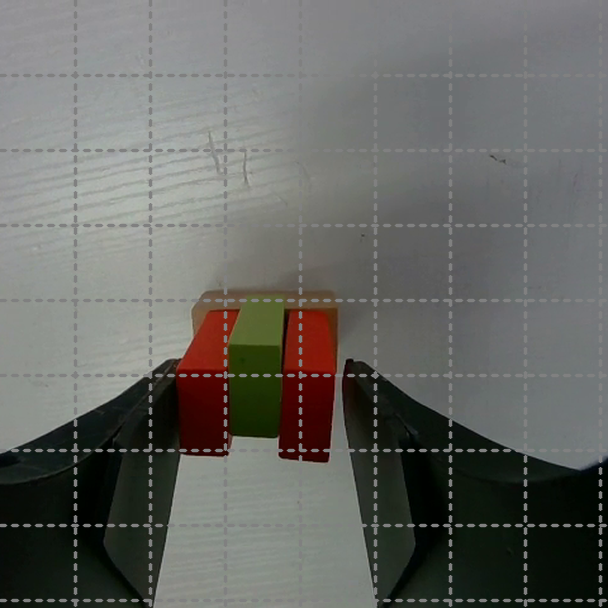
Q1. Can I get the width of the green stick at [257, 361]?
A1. 13 millimetres.

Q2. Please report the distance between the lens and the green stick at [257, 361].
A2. 122 millimetres.

